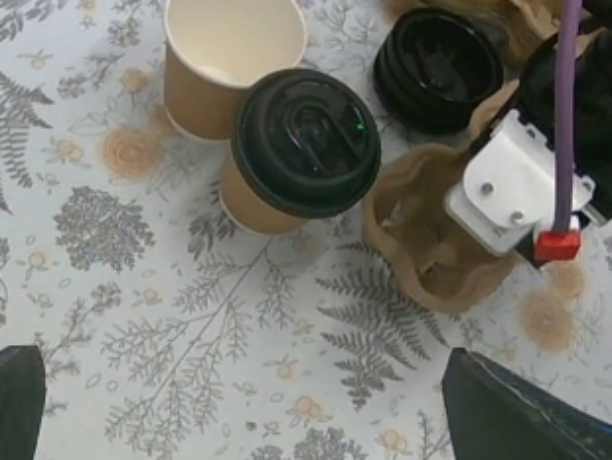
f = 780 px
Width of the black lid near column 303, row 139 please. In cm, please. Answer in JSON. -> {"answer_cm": 9}
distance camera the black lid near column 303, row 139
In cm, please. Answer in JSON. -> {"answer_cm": 43}
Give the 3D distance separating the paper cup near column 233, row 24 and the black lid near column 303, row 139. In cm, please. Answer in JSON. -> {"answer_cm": 10}
